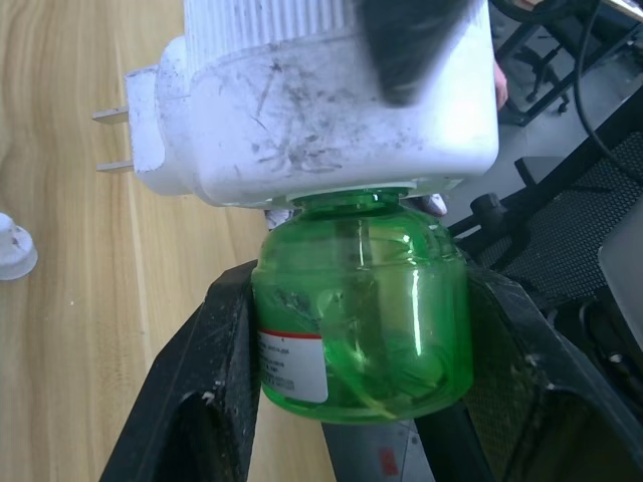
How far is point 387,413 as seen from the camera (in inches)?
2.62

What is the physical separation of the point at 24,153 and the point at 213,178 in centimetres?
26.3

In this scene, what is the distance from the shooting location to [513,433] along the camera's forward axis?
0.063 m

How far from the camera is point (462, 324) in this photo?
0.243 feet

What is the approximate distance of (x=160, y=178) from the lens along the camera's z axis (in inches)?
3.35

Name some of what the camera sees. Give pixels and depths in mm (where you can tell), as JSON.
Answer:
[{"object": "green liquid bottle", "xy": [360, 307], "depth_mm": 66}, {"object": "small white cap", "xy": [13, 247]}]

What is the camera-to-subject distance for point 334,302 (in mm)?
67

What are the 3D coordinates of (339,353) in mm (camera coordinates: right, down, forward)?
(3, 20, 67)

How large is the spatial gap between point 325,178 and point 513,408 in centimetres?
4.7

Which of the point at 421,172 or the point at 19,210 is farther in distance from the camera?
the point at 19,210

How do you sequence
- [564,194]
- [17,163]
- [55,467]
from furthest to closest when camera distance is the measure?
[564,194] → [17,163] → [55,467]

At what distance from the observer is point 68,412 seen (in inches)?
7.91

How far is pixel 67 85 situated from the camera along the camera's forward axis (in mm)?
297

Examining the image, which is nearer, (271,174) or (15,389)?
(271,174)

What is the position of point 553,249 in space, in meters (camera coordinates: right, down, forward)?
(0.300, 0.015, 0.502)

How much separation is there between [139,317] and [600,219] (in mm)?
490

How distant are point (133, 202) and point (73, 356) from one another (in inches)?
4.14

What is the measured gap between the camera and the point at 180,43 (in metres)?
0.069
